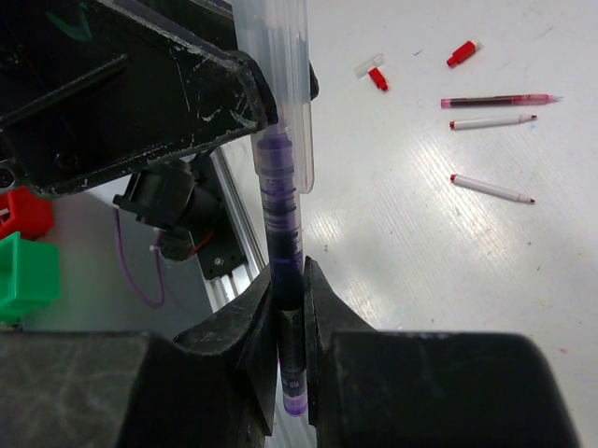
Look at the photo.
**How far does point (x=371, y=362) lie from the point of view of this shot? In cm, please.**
3.2cm

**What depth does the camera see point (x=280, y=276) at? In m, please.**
0.104m

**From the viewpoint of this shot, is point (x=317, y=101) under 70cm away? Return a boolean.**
true

